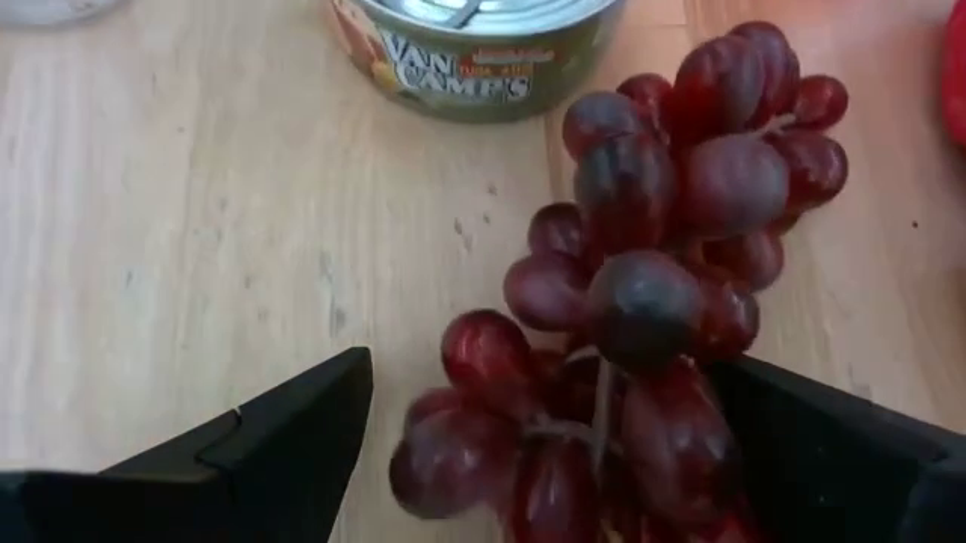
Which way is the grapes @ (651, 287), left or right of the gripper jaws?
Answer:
right
